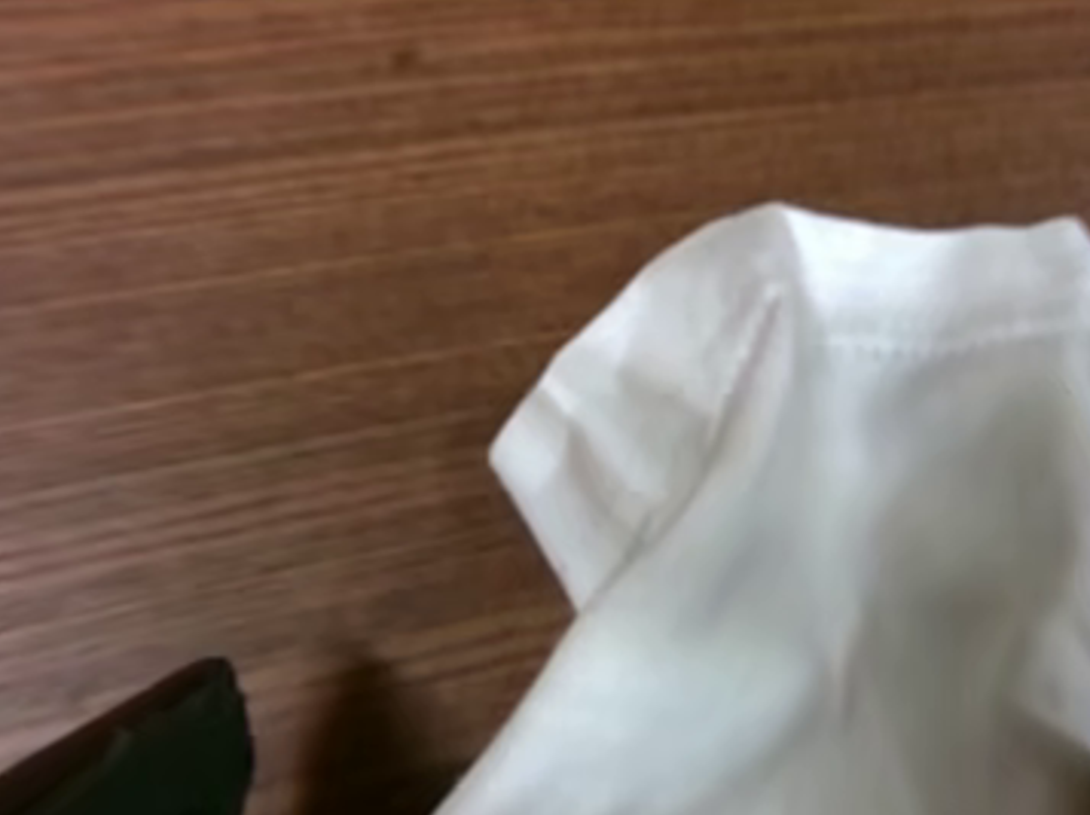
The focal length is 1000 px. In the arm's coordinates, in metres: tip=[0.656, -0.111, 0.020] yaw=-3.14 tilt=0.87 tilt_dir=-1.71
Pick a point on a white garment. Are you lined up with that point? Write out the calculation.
White garment: at (899, 483)
Going straight down, the gripper lands at: (649, 721)
Error right in the image ≈ 0.032 m
Error up in the image ≈ 0.030 m
Image right, in the arm's axes = (cos(yaw), sin(yaw)) = (cos(-3.14), sin(-3.14)) = (-1.000, -0.002)
Image up, in the arm's axes = (-sin(yaw), cos(yaw)) = (0.002, -1.000)
Move = error right × image right + error up × image up = 0.032 × (-1.000, -0.002) + 0.030 × (0.002, -1.000) = (-0.032, -0.030) m
Target = tip + move = (0.656, -0.111) + (-0.032, -0.030) = (0.624, -0.141) m
Distance to move = √((-0.032)² + (-0.030)²) = 0.044 m
Lined up (within 0.02 m)? 0.044 ≥ 0.02, so no
